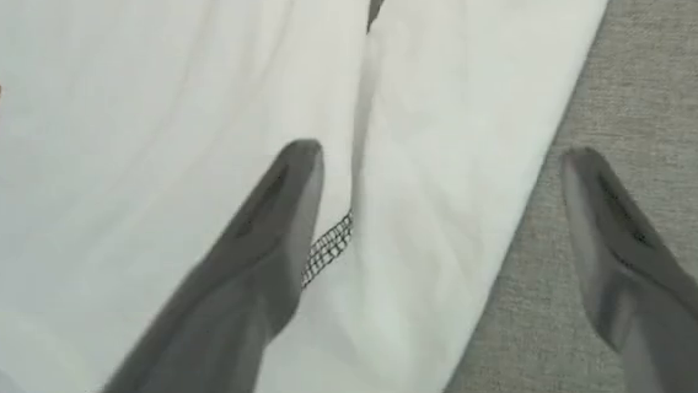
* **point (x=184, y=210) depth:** 228 mm
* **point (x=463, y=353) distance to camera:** 185 mm
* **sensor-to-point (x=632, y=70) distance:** 168 mm
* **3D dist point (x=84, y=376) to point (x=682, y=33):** 236 mm
